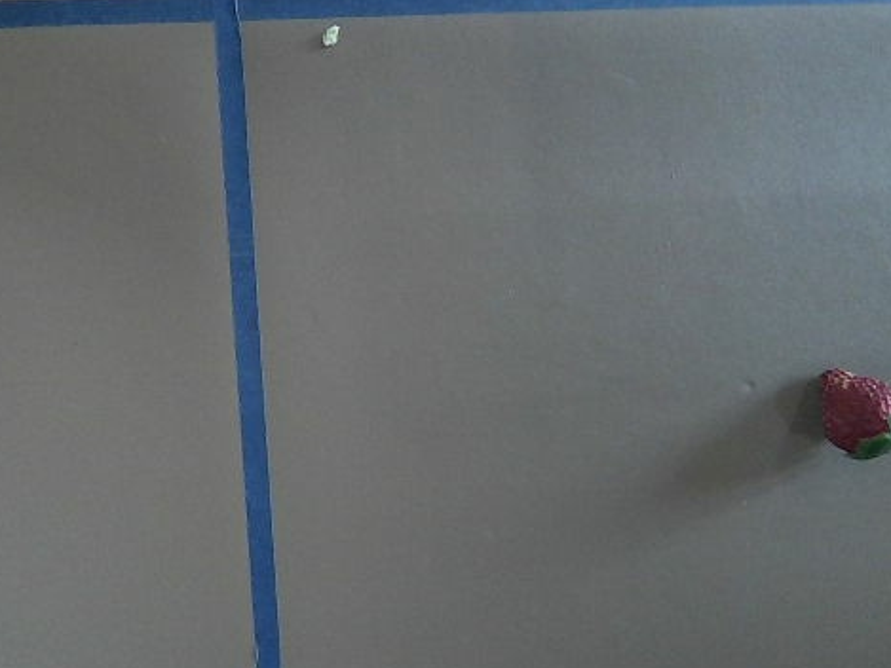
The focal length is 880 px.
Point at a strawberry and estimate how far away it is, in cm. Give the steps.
Position in the image: (867, 414)
Edge pixels: (868, 378), (868, 458)
Span in pixels = 458 - 378 = 80 px
Actual span: about 3.2 cm
Depth = focal length * actual span / span in pixels = 880 * 3.2 / 80 = 35.2 cm
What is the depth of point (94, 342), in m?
0.34
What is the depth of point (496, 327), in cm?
35.4
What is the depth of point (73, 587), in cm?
34.7
